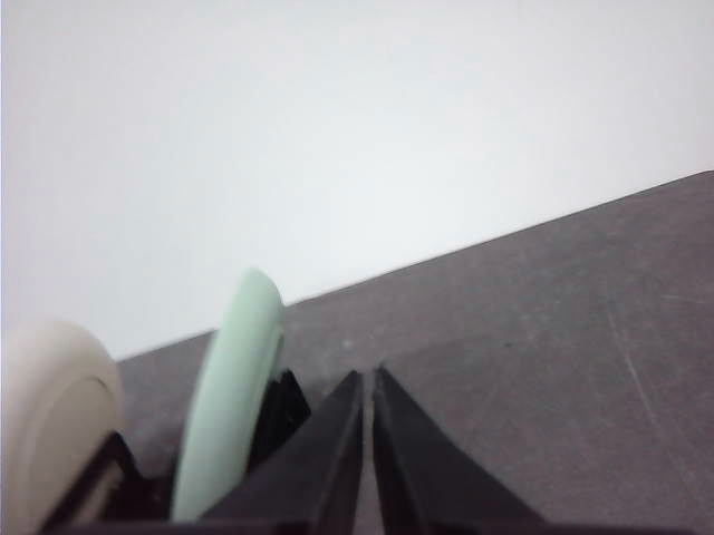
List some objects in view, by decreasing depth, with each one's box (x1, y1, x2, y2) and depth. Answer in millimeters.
- cream rounded object: [1, 322, 123, 535], 388 mm
- light green object: [171, 271, 283, 521], 299 mm

